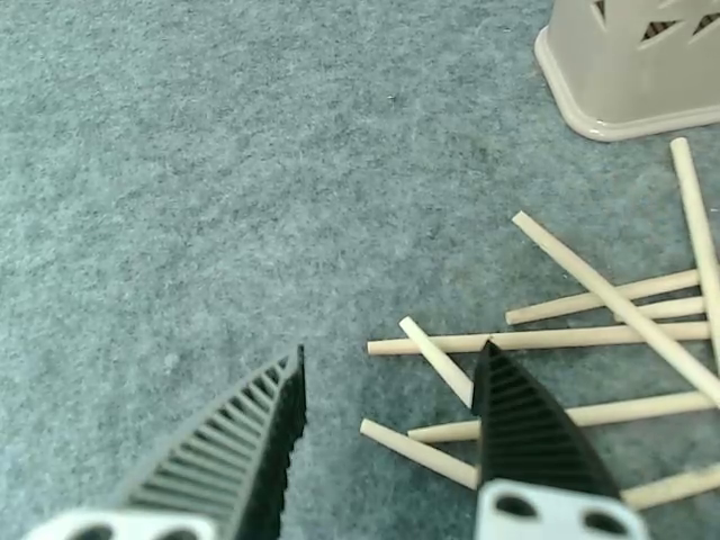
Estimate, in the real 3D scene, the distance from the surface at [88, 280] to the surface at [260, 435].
Approx. 0.104 m
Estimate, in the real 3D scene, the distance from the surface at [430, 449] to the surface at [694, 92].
Approx. 0.144 m
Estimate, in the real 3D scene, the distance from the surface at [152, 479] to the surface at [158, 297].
Approx. 0.089 m
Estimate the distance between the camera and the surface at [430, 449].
Approx. 0.142 m
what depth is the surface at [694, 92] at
Approx. 0.168 m
